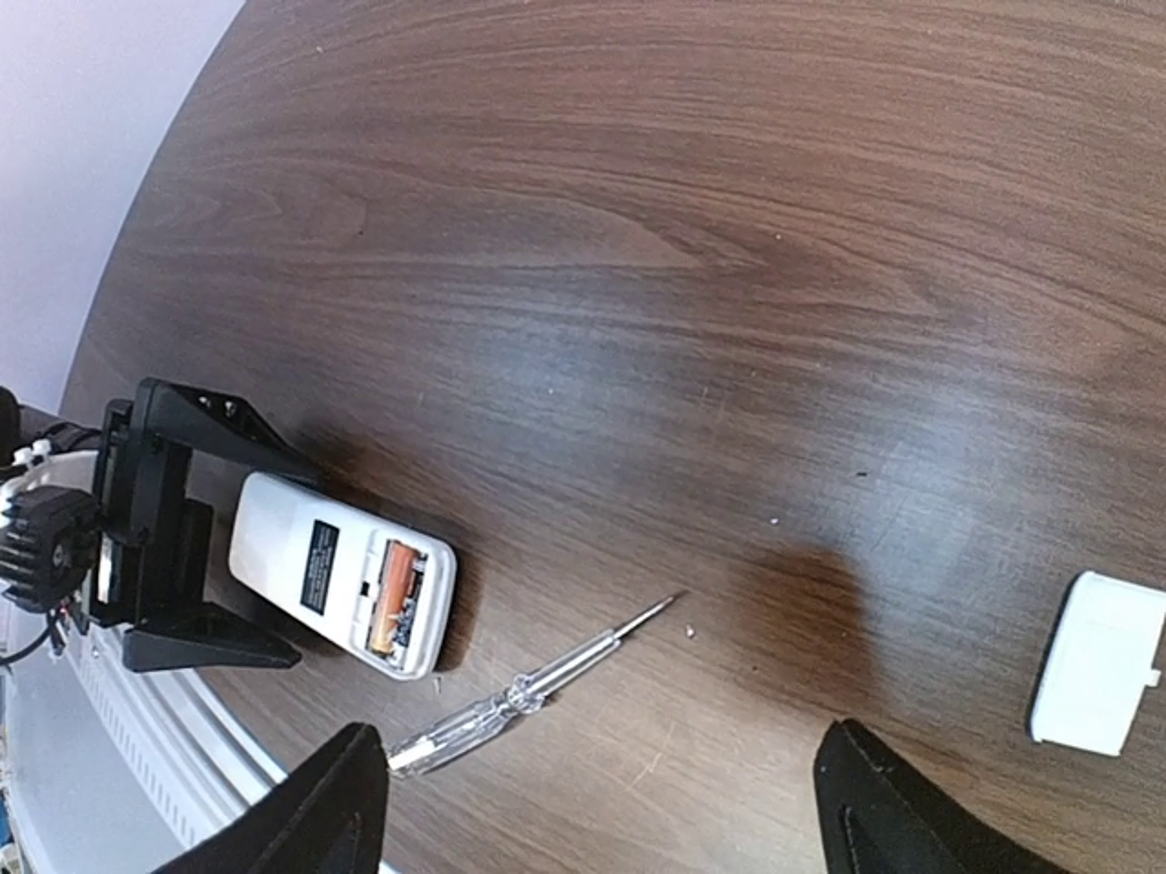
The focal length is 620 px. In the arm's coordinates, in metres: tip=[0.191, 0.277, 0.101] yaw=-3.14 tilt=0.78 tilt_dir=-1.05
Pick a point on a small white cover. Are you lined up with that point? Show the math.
Small white cover: at (1099, 669)
Where the gripper would land if lowered straight down: (738, 680)
Gap right in the image ≈ 0.110 m
Gap up in the image ≈ -0.005 m
Image right, in the arm's axes = (cos(yaw), sin(yaw)) = (cos(-3.14), sin(-3.14)) = (-1.000, -0.002)
Image up, in the arm's axes = (-sin(yaw), cos(yaw)) = (0.002, -1.000)
Move = gap right × image right + gap up × image up = 0.110 × (-1.000, -0.002) + (-0.005) × (0.002, -1.000) = (-0.110, 0.005) m
Target = tip + move = (0.191, 0.277) + (-0.110, 0.005) = (0.081, 0.282) m
Length of the move = √((-0.110)² + 0.005²) = 0.110 m
Lined up (within 0.02 m)? 0.110 ≥ 0.02, so no
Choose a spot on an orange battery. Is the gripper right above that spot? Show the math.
Orange battery: at (398, 569)
Where the gripper would land if lowered straight down: (738, 680)
Gap right in the image ≈ -0.118 m
Gap up in the image ≈ 0.036 m
Image right, in the arm's axes = (cos(yaw), sin(yaw)) = (cos(-3.14), sin(-3.14)) = (-1.000, -0.002)
Image up, in the arm's axes = (-sin(yaw), cos(yaw)) = (0.002, -1.000)
Move = gap right × image right + gap up × image up = -0.118 × (-1.000, -0.002) + 0.036 × (0.002, -1.000) = (0.118, -0.036) m
Target = tip + move = (0.191, 0.277) + (0.118, -0.036) = (0.309, 0.241) m
Length of the move = √(0.118² + (-0.036)²) = 0.123 m
Lined up (within 0.02 m)? 0.123 ≥ 0.02, so no
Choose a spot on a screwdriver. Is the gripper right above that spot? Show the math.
Screwdriver: at (487, 718)
Where the gripper would land if lowered straight down: (738, 680)
Gap right in the image ≈ -0.086 m
Gap up in the image ≈ -0.017 m
Image right, in the arm's axes = (cos(yaw), sin(yaw)) = (cos(-3.14), sin(-3.14)) = (-1.000, -0.002)
Image up, in the arm's axes = (-sin(yaw), cos(yaw)) = (0.002, -1.000)
Move = gap right × image right + gap up × image up = -0.086 × (-1.000, -0.002) + (-0.017) × (0.002, -1.000) = (0.086, 0.017) m
Target = tip + move = (0.191, 0.277) + (0.086, 0.017) = (0.277, 0.294) m
Length of the move = √(0.086² + 0.017²) = 0.088 m
Lined up (within 0.02 m)? 0.088 ≥ 0.02, so no
